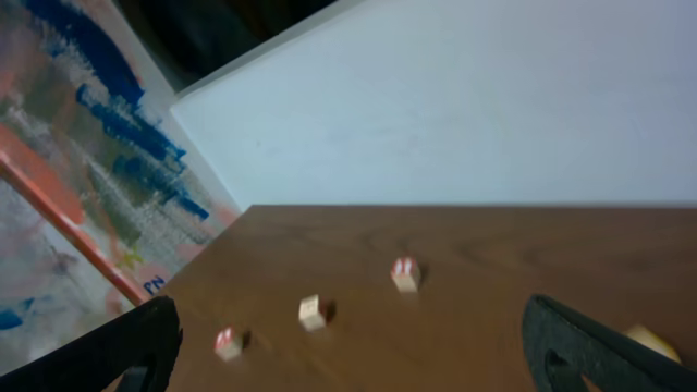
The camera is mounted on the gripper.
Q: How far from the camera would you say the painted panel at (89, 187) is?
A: About 1.001 meters from the camera.
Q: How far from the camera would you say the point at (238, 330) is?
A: About 0.609 meters from the camera.
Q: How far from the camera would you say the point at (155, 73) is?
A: About 1.107 meters from the camera.
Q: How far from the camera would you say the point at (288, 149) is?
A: About 0.865 meters from the camera.
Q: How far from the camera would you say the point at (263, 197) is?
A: About 1.093 meters from the camera.
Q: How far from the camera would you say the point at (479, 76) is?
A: About 0.503 meters from the camera.
